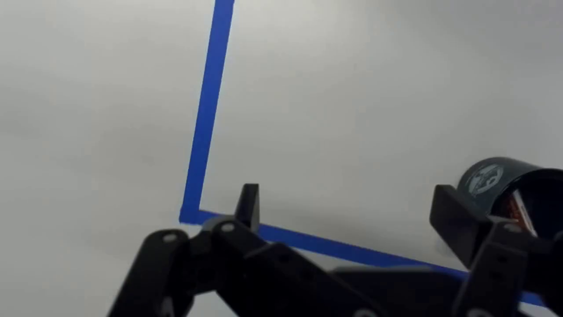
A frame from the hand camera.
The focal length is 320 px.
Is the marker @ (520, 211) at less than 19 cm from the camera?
No
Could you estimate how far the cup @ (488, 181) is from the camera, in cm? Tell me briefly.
The cup @ (488, 181) sits 35.7 cm from the camera.
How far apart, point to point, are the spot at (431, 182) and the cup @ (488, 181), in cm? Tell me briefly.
Measured point to point, the spot at (431, 182) and the cup @ (488, 181) are 6.8 cm apart.
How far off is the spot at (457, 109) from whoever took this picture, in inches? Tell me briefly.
The distance between the lens and the spot at (457, 109) is 15.5 in.
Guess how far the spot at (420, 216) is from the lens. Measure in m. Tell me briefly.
The range from the camera to the spot at (420, 216) is 0.424 m.
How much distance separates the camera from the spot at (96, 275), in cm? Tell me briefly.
The depth of the spot at (96, 275) is 49.1 cm.
